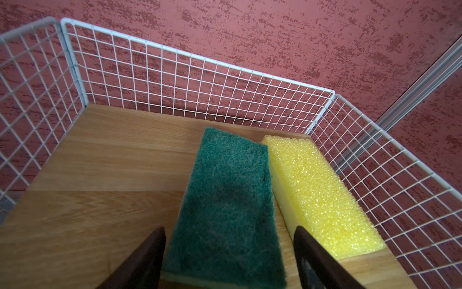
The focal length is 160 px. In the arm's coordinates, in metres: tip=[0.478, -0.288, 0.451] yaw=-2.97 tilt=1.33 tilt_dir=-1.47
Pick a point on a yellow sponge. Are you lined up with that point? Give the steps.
Yellow sponge: at (320, 190)
Going straight down, the gripper lands at: (216, 253)
Error right in the picture ≈ 0.088 m
Error up in the picture ≈ 0.047 m
Picture right, in the arm's axes = (cos(yaw), sin(yaw)) = (cos(-2.97), sin(-2.97)) = (-0.985, -0.171)
Picture up, in the arm's axes = (-sin(yaw), cos(yaw)) = (0.171, -0.985)
Move = error right × picture right + error up × picture up = 0.088 × (-0.985, -0.171) + 0.047 × (0.171, -0.985) = (-0.079, -0.061) m
Target = tip + move = (0.478, -0.288) + (-0.079, -0.061) = (0.399, -0.349) m
Length of the move = √((-0.079)² + (-0.061)²) = 0.100 m
Lined up (within 0.02 m)? 0.100 ≥ 0.02, so no
